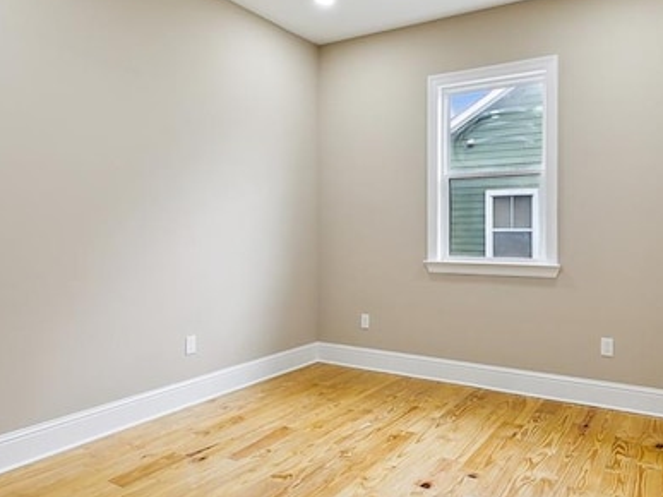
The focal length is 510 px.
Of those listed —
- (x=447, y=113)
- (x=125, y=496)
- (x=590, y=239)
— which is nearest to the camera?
(x=125, y=496)

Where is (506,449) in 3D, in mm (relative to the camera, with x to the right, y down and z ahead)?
(953, 1093, 2680)

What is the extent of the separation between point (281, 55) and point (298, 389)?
8.81 feet

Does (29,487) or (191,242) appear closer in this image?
(29,487)

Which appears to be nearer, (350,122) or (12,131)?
(12,131)

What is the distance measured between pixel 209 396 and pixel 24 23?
2462 millimetres

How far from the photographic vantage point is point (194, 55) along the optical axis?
3.63 meters

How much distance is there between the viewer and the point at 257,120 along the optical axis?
4111mm

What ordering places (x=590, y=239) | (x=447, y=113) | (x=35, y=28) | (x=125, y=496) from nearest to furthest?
(x=125, y=496) < (x=35, y=28) < (x=590, y=239) < (x=447, y=113)

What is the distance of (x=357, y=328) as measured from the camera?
14.7 ft

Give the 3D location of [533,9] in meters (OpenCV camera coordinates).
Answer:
(1.44, -1.70, 3.56)

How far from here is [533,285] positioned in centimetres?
358

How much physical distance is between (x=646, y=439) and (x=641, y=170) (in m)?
1.66

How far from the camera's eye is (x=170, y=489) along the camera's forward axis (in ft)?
7.97

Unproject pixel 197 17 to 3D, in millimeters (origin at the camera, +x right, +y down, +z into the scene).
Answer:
(-889, -1563, 3646)

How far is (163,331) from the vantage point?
136 inches

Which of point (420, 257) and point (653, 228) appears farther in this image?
point (420, 257)

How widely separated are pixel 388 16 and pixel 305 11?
63 centimetres

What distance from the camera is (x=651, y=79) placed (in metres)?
3.13

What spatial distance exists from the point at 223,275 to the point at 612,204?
2761 mm

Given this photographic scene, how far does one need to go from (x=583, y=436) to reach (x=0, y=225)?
3.28 metres

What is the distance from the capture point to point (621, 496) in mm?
2130

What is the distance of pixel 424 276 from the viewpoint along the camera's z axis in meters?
4.10
